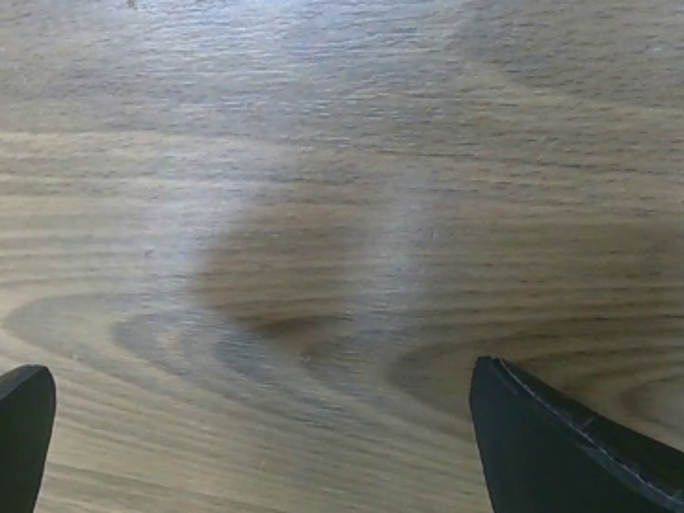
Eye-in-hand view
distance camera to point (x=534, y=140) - 0.134 m
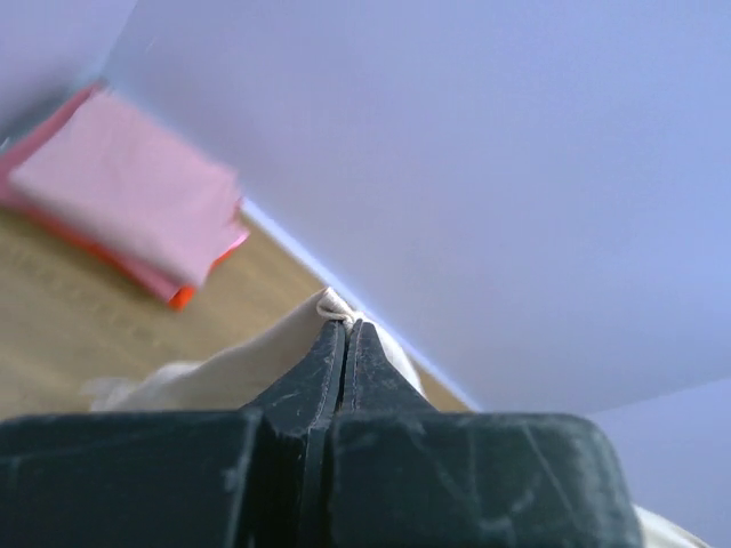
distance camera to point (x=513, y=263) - 0.810 m
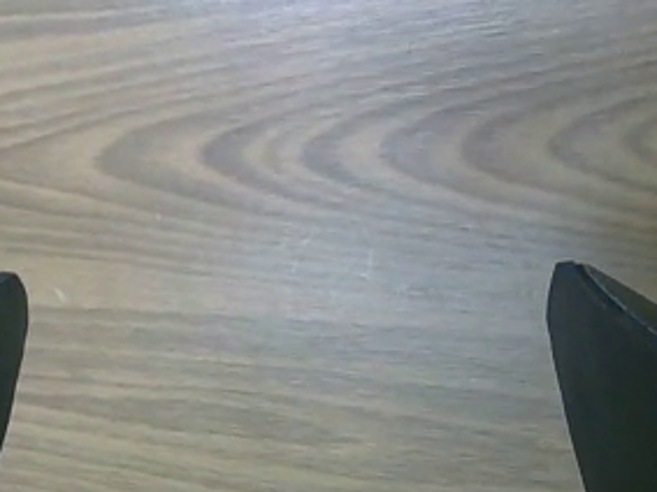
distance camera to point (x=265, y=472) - 0.252 m
